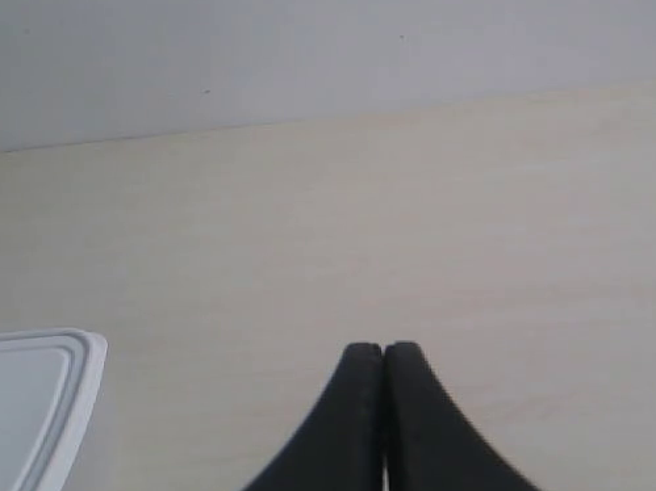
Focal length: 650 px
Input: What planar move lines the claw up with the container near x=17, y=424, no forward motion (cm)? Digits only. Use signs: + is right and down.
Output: -15.0, 10.5
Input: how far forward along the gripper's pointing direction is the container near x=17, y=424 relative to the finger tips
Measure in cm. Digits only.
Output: 12.5
